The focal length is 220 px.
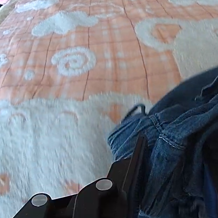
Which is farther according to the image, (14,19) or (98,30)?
(14,19)

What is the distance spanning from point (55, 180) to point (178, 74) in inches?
7.16

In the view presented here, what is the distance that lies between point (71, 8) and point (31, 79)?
0.233 m

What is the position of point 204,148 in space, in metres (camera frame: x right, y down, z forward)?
(0.045, 0.020, 0.095)

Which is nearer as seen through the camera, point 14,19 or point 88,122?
point 88,122

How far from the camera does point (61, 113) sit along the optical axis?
0.238 metres

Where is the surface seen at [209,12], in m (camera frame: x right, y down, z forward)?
(0.181, -0.182, 0.341)

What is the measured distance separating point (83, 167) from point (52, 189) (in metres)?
0.037

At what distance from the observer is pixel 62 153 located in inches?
8.04

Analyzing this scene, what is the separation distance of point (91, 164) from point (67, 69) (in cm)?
16.0

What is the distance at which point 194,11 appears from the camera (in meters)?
0.352

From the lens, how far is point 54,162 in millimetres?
200

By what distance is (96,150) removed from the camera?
0.650ft

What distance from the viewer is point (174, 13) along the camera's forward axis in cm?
36.0

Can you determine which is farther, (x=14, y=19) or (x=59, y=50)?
(x=14, y=19)

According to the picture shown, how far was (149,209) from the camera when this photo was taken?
95 millimetres

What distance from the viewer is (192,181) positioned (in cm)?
9.3
